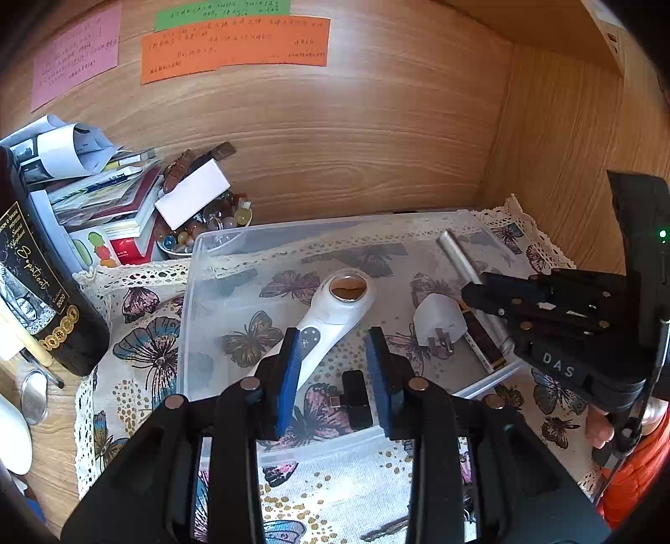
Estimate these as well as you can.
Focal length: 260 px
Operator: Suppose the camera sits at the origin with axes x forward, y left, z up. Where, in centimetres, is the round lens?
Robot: (19.8, -1.0, -1.3)
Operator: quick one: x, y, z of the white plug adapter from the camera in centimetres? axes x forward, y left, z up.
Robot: (18.6, -8.2, -4.1)
